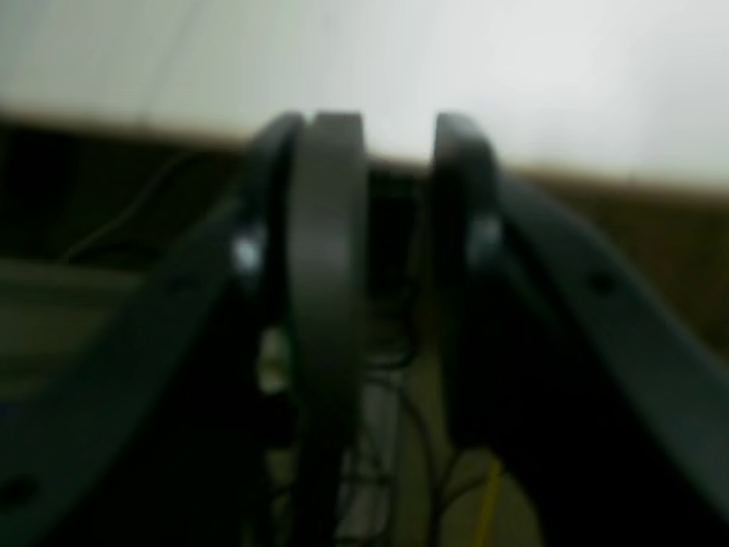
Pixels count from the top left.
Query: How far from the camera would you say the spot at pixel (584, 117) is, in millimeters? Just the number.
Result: 213
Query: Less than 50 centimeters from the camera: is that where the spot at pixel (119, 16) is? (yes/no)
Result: Yes
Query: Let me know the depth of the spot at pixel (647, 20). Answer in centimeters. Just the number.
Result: 21.0
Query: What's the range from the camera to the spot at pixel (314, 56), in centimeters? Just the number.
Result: 23.8
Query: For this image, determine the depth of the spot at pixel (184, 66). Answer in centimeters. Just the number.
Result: 25.1
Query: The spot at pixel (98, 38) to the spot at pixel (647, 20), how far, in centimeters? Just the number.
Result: 17.6
